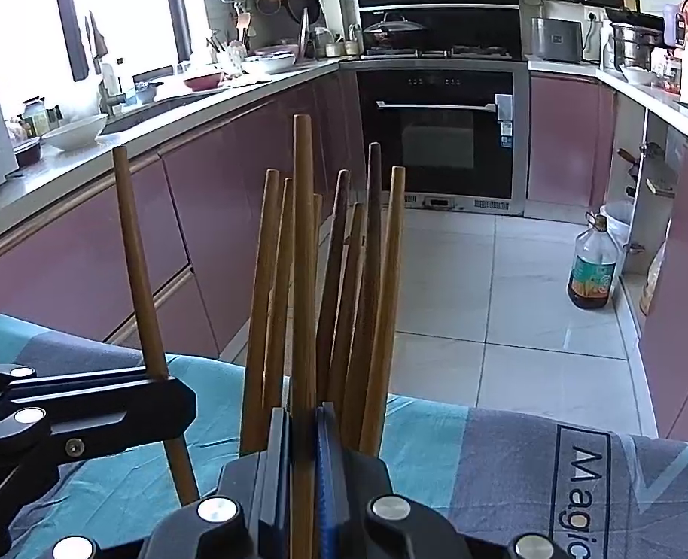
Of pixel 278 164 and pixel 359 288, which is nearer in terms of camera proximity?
pixel 359 288

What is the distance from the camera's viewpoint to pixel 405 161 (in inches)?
91.37

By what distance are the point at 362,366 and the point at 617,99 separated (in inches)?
77.48

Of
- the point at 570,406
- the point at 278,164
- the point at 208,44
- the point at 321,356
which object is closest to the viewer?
the point at 321,356

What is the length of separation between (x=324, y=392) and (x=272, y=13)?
2729 millimetres

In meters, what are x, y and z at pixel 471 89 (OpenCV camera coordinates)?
(0.615, -0.899, 2.001)

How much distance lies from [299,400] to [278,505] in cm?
4.0

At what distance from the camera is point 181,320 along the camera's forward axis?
1.164 meters

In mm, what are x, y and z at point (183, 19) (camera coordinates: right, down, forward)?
(-779, -1340, 1984)

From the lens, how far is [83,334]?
83.0 centimetres

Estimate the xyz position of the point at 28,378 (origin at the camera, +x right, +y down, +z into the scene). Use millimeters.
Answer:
(-89, 27, 107)

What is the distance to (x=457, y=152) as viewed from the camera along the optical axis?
2203 millimetres

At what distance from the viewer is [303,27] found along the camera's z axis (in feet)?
7.002

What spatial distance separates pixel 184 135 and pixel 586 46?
1.976 metres

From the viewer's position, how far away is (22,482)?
0.069m

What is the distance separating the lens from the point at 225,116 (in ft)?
4.253

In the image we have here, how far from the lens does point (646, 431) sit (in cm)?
102.7

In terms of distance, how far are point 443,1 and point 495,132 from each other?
83.7cm

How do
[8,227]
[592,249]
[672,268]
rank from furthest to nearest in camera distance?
1. [592,249]
2. [672,268]
3. [8,227]

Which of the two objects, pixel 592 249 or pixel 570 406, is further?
pixel 592 249

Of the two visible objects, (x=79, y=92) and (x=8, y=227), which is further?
(x=79, y=92)

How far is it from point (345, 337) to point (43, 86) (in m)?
1.748

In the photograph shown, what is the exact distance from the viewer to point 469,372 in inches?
53.86
